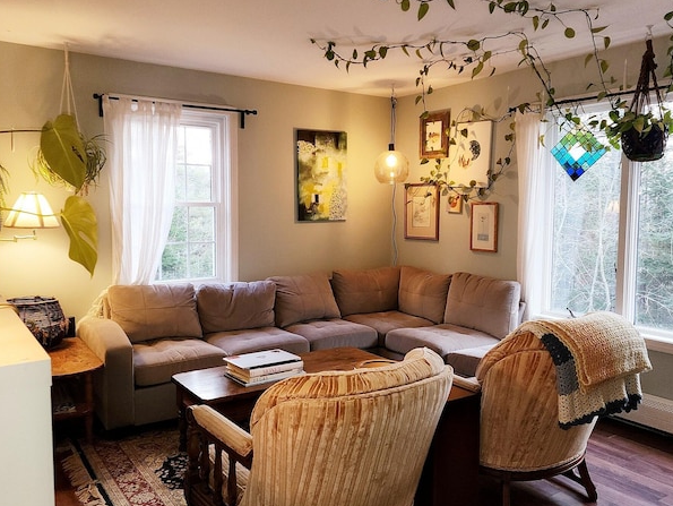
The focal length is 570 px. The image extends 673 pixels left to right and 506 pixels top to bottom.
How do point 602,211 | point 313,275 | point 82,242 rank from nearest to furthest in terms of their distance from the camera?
point 82,242
point 602,211
point 313,275

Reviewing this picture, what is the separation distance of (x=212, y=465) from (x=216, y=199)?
2840 millimetres

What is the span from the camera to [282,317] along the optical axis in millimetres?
4533

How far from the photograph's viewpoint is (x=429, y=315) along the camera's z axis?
4.77 meters

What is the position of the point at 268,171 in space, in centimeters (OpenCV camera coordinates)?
(-58, -69, 483)

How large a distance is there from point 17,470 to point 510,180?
415 centimetres

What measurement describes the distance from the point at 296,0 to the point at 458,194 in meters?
2.51

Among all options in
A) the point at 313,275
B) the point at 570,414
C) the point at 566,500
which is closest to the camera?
the point at 570,414

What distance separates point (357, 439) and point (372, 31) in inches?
102

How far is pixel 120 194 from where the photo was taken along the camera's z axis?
407cm

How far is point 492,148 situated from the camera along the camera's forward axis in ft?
15.1

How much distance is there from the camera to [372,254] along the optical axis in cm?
558

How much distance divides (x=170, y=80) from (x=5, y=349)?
3702 mm

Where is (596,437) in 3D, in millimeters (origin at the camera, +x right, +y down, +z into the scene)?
(1635, 1159, 3600)

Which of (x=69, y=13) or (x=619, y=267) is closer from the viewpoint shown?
(x=69, y=13)

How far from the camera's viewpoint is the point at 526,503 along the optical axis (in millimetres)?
2771

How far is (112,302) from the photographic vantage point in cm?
390

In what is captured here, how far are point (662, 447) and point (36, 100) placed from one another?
4528 mm

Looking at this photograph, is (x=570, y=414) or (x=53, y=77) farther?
(x=53, y=77)

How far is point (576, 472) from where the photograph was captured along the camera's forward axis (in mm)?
3030

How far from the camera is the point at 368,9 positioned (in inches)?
119

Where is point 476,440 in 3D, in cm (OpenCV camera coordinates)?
(58, 78, 239)

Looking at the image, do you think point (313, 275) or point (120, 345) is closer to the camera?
point (120, 345)
